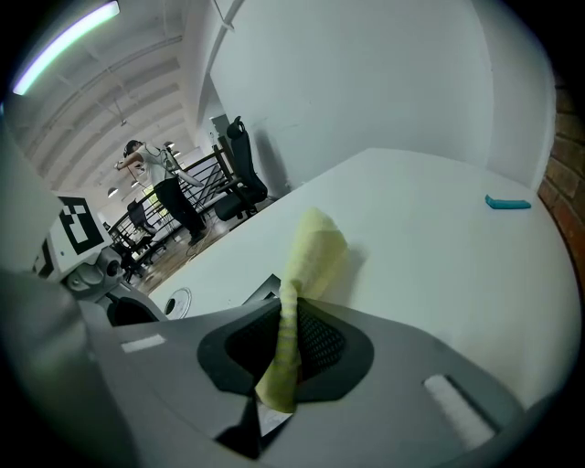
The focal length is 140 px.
* **estimated depth of the yellow cloth seen at [306, 256]:** 114 mm.
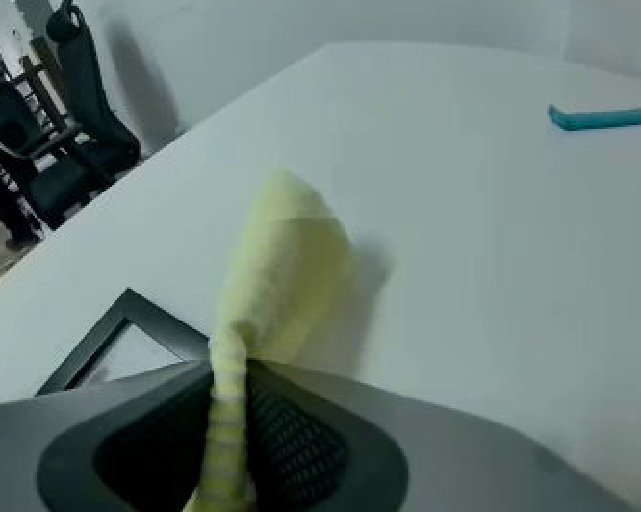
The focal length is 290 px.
* **estimated depth of the cloth seen at [276, 262]:** 120 mm.
